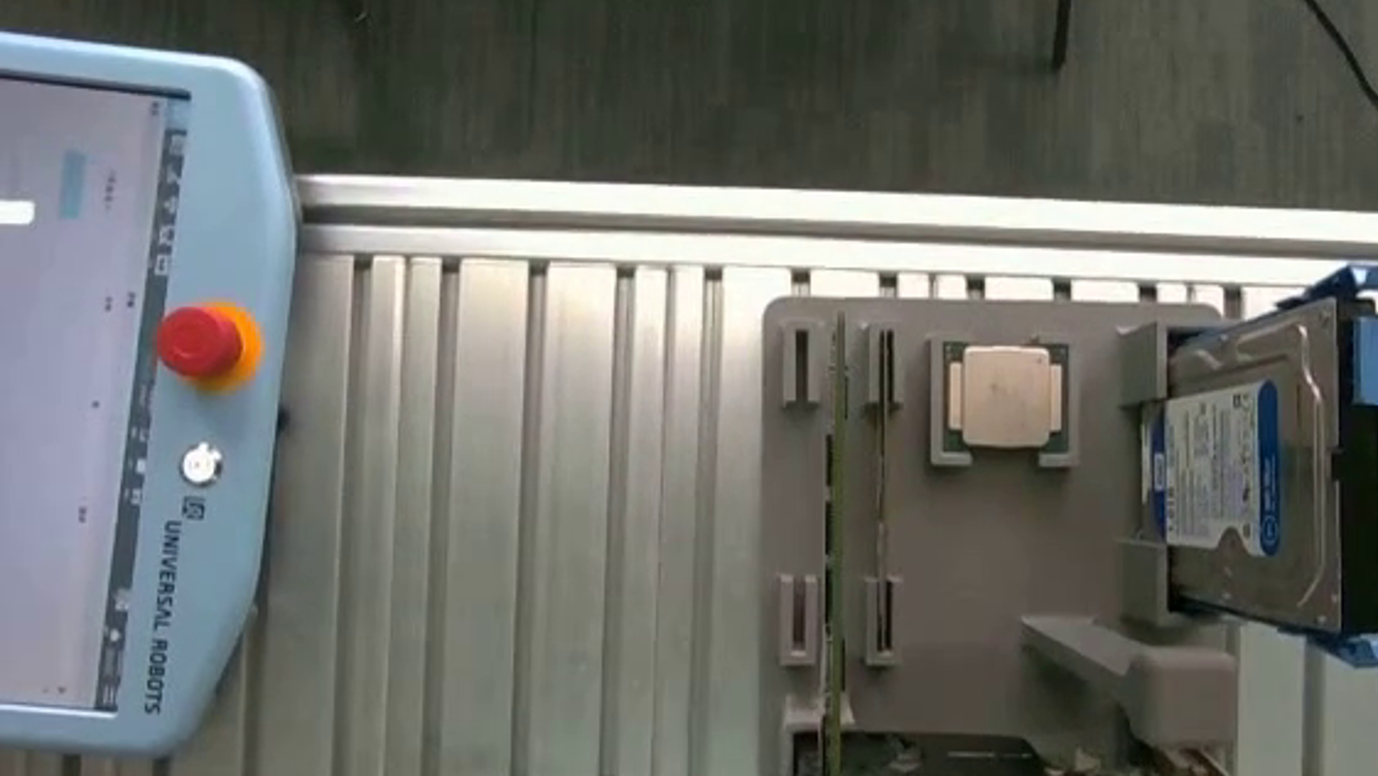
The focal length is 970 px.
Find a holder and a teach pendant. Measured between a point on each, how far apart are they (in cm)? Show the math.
Holder: at (981, 570), depth ≈ 42.8 cm
Teach pendant: at (124, 394), depth ≈ 40.2 cm
Difference in the image plane ≈ 37.2 cm
Depth difference = 42.8 - 40.2 = 2.6 cm
Distance = sqrt(difference in the image plane^2 + depth difference^2) = sqrt(37.2^2 + 2.6^2) = 37.3 cm
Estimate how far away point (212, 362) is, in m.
0.382
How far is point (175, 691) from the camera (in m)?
0.395
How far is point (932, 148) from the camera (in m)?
1.292
